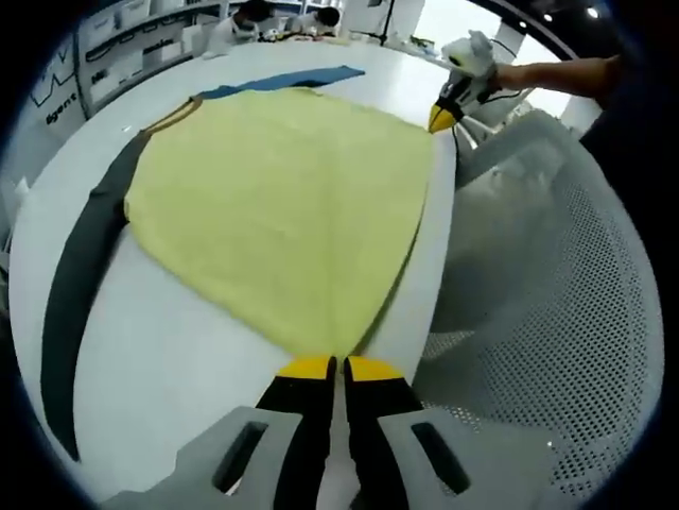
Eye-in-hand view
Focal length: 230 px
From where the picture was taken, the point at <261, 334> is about 13 cm away.
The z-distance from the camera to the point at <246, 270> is 15 cm.
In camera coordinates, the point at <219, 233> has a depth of 16 cm.
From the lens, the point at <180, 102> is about 28 cm away.
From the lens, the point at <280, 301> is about 14 cm away.
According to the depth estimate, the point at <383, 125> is 29 cm from the camera.
